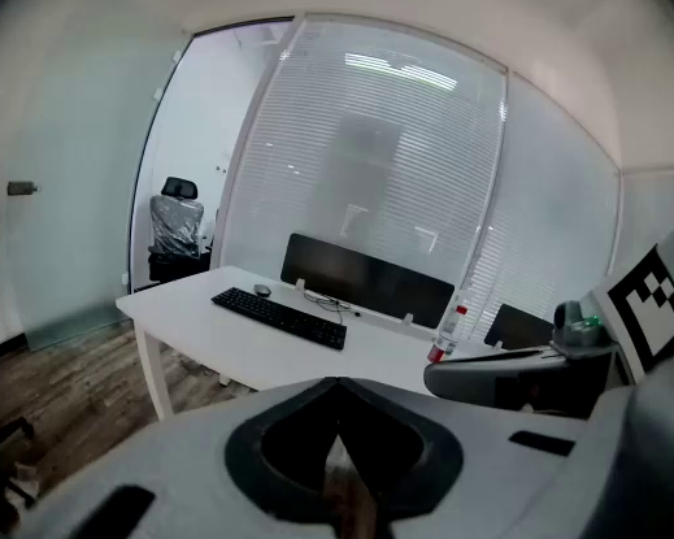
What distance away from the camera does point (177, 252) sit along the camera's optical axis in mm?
1455

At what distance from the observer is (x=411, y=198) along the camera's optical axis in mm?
844

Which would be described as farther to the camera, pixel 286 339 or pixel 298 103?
pixel 298 103

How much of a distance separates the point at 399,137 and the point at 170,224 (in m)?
1.818

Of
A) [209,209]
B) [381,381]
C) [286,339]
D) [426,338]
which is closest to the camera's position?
[381,381]

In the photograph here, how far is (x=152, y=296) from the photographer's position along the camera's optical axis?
46.3cm

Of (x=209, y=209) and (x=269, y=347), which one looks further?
(x=209, y=209)

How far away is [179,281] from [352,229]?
745mm

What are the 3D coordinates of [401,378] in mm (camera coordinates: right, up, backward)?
(180, -298, -476)

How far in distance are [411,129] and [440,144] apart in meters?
0.158

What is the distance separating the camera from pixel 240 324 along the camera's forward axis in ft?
1.673

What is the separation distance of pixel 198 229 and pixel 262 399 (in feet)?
6.723

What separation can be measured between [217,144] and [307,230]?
216.5 centimetres

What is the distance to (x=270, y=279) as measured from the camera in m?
0.933

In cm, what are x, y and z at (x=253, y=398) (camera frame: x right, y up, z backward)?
(-3.7, -5.6, -7.2)

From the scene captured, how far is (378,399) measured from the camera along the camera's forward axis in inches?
2.93

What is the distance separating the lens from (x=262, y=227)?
0.929 m

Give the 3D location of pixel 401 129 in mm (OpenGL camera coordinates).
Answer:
(303, 664, -801)

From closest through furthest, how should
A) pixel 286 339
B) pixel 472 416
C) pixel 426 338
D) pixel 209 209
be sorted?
pixel 472 416
pixel 286 339
pixel 426 338
pixel 209 209

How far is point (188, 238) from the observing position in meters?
1.536

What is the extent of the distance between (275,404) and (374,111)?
111.6 cm

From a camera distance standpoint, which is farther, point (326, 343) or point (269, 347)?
point (326, 343)

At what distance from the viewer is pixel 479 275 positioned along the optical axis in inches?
32.86
